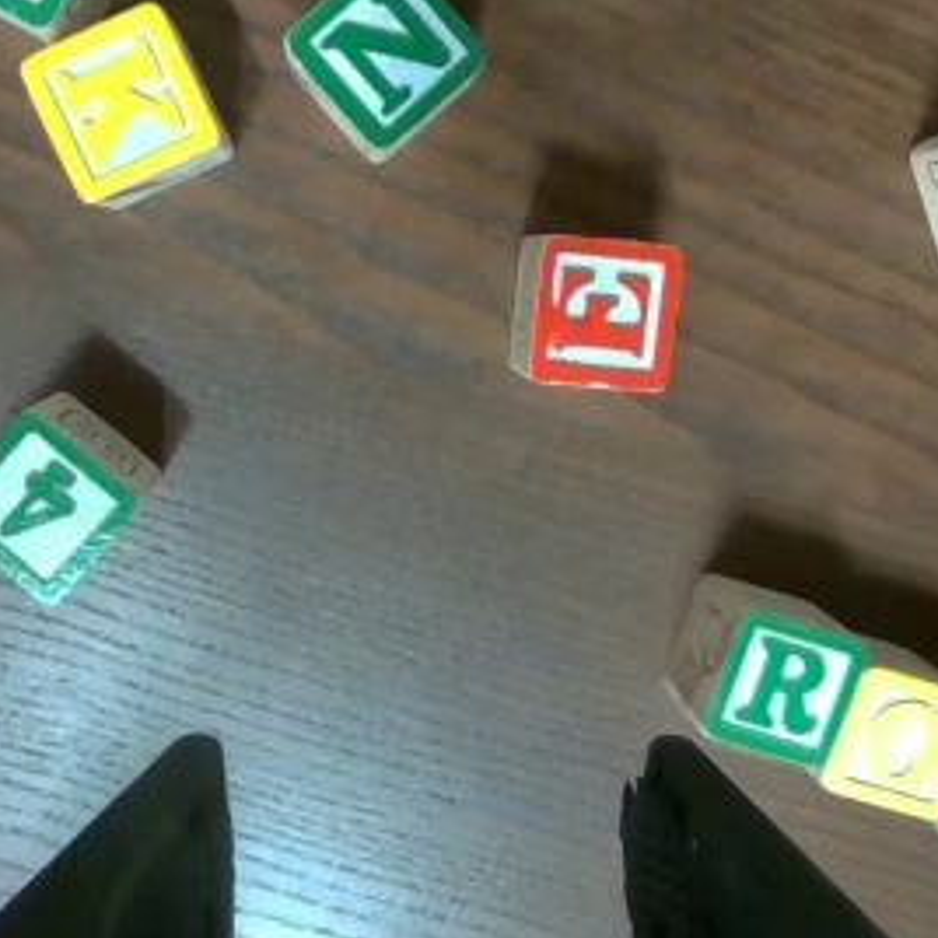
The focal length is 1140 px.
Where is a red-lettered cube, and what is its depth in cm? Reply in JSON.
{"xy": [596, 281], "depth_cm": 23.2}
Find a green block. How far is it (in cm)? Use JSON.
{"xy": [386, 50], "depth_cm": 22.3}
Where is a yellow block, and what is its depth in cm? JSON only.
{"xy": [908, 743], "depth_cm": 24.8}
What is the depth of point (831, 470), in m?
0.271
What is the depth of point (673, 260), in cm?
23.2
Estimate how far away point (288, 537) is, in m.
0.264
